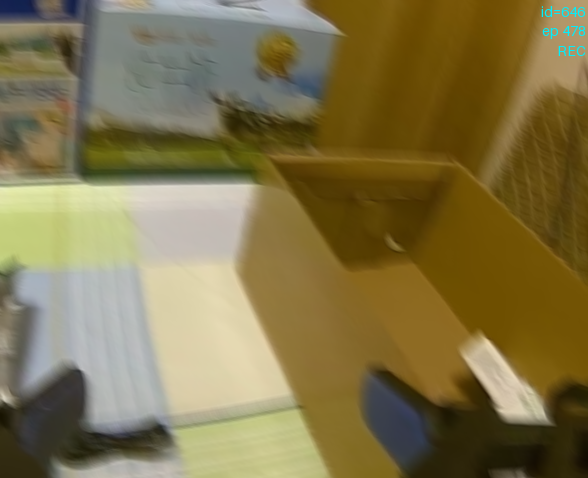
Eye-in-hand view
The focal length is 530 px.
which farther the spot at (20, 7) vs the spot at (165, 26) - the spot at (165, 26)
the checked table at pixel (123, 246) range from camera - 49.4cm
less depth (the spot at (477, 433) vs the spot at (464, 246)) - the spot at (477, 433)
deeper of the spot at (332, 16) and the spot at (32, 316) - the spot at (332, 16)
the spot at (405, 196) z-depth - 52.2cm
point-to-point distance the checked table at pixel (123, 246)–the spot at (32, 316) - 12.5cm
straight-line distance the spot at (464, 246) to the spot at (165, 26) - 37.1cm
